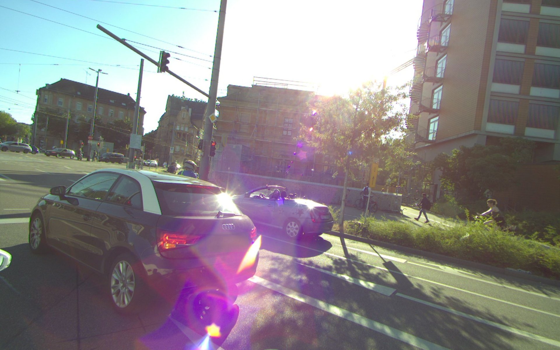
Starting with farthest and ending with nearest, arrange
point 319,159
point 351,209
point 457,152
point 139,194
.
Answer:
1. point 319,159
2. point 457,152
3. point 351,209
4. point 139,194

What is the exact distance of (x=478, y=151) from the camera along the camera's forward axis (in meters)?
23.9

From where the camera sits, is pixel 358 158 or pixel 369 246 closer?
pixel 369 246

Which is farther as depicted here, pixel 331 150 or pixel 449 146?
pixel 449 146

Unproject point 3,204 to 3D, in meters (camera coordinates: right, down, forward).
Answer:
(-7.27, 0.53, 7.53)

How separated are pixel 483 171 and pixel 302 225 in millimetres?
21445

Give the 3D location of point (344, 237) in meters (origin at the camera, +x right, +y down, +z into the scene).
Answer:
(2.18, 1.83, 9.96)

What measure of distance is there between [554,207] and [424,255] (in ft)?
71.2

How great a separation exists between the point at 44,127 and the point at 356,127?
84.2m

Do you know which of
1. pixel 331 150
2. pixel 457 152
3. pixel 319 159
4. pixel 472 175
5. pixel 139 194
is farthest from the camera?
pixel 319 159

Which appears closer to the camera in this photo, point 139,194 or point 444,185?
point 139,194

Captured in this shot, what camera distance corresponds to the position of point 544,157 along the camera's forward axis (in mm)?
27092

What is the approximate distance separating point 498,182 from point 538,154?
10.6 meters

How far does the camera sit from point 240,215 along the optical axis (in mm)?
3703

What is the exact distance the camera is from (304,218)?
26.7ft

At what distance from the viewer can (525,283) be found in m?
6.81

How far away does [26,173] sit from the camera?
17021 millimetres

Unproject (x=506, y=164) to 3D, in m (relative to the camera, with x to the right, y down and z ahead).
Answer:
(18.09, -1.42, 23.13)

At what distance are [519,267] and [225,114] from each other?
37.4 meters

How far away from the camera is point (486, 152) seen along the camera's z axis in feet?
78.1

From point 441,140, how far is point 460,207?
11.8 meters

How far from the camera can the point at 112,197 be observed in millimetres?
3393

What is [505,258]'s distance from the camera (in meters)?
7.84
